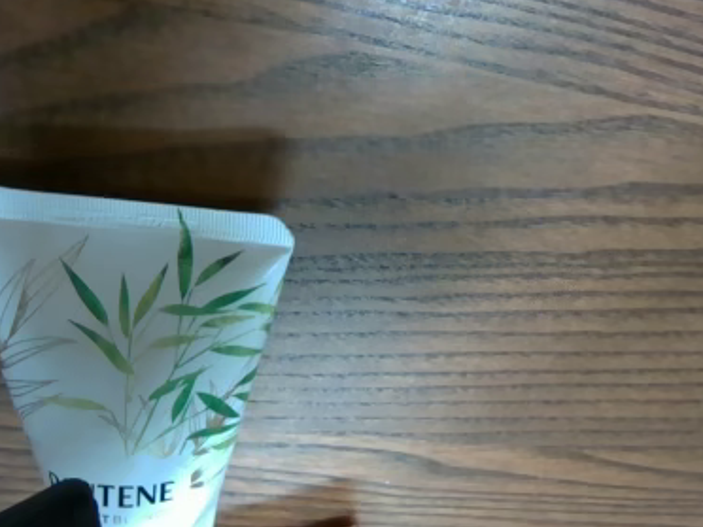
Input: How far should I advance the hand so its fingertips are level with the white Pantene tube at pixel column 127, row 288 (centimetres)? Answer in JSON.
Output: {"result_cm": 5.7}
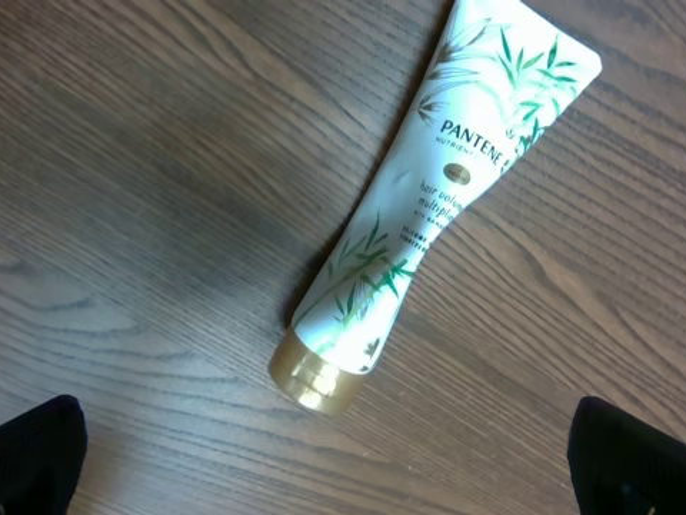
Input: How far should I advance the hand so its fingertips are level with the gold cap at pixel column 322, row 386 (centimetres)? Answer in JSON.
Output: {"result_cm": 10.2}
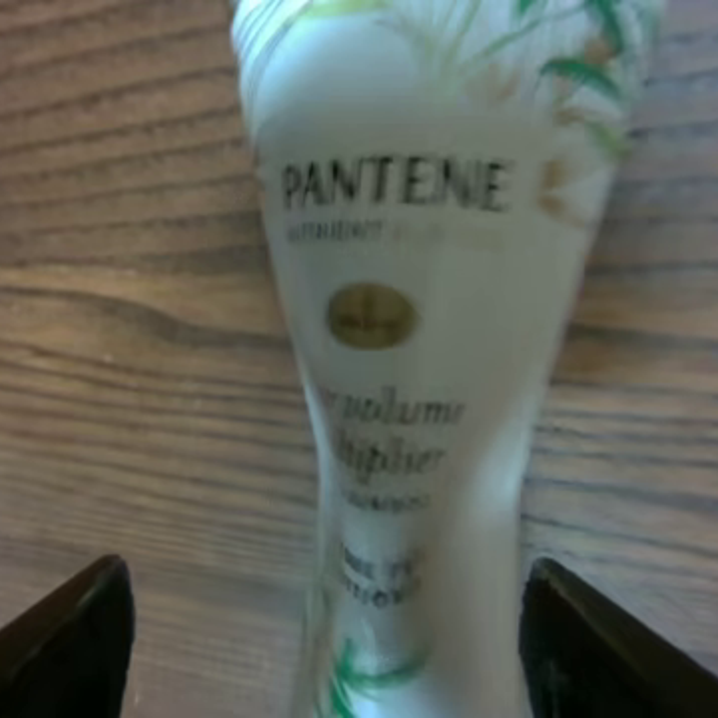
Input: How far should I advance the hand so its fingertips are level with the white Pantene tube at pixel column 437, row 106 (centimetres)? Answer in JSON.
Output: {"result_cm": 1.4}
